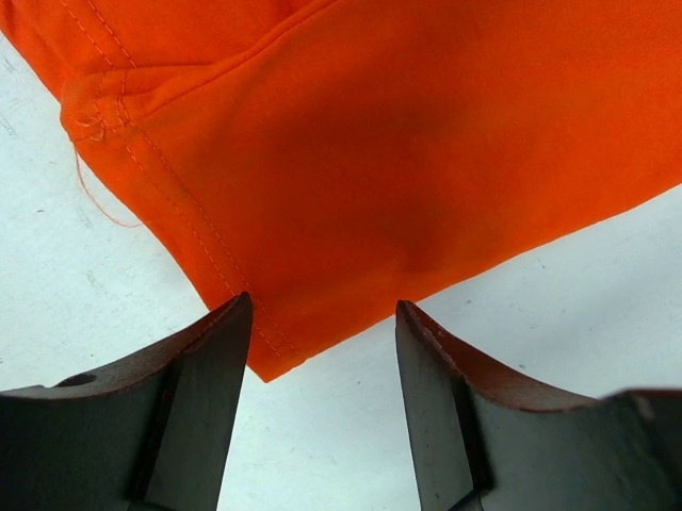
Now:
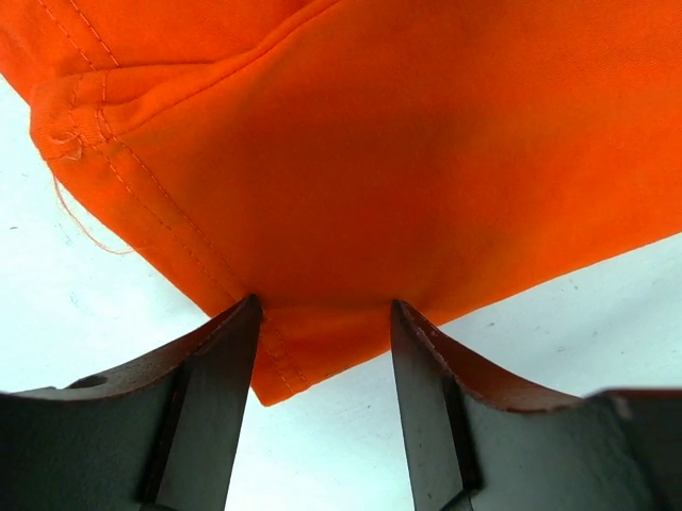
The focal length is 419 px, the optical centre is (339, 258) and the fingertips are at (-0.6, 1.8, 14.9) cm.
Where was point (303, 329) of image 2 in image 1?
[295, 307]
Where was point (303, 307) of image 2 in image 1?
[296, 283]
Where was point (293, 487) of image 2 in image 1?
[289, 465]
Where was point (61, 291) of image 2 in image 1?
[79, 270]
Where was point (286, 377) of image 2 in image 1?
[281, 353]
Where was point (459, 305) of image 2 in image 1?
[436, 281]
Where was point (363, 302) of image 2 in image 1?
[350, 279]
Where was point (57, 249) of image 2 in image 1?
[77, 231]
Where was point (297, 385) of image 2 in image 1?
[293, 360]
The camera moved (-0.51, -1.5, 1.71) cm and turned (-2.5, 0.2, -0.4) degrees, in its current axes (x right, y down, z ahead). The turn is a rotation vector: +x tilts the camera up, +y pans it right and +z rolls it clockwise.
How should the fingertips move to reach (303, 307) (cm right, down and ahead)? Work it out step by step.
In image 1: (296, 283)
Lens distortion: small
With the camera's turn undone = (296, 283) rotated by (2.5, -0.2, 0.4) degrees = (294, 264)
Parallax in y = 264 - 307 = -43 px
Pixels from centre = 264 - 258 = 6 px
Depth = (focal length · move down - pixels from centre · move ahead) / parallax = (419 · (-1.5) - 6 · 1.71) / (-43) = (-628.5 - 10.26) / (-43) = -638.76 / (-43) = 14.9 cm
Right of the camera = (x - centre x) · depth / focal length = (303 - 339) · 14.9 / 419 = -1.3 cm
Down from the camera = (y - centre y) · depth / focal length = (307 - 258) · 14.9 / 419 = 1.7 cm
Offset = (right, down, depth) - fingertips = (-1.3, 1.7, 14.9) - (-0.6, 1.8, 14.9) = (-0.7, -0.1, 0.0) cm
Between the fingers? yes
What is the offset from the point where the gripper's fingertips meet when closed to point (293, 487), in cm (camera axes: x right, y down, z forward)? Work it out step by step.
In image 1: (289, 465)
Lens distortion: small
With the camera's turn undone = (289, 465) rotated by (2.5, -0.2, 0.4) degrees = (287, 442)
Parallax in y = 442 - 487 = -45 px
Pixels from centre = 442 - 258 = 184 px
Depth = (focal length · move down - pixels from centre · move ahead) / parallax = (419 · (-1.5) - 184 · 1.71) / (-45) = (-628.5 - 314.64) / (-45) = -943.14 / (-45) = 21.0 cm
Right of the camera = (x - centre x) · depth / focal length = (293 - 339) · 21.0 / 419 = -2.3 cm
Down from the camera = (y - centre y) · depth / focal length = (487 - 258) · 21.0 / 419 = 11.5 cm
Offset = (right, down, depth) - fingertips = (-2.3, 11.5, 21.0) - (-0.6, 1.8, 14.9) = (-1.7, 9.7, 6.1) cm
Between the fingers? no
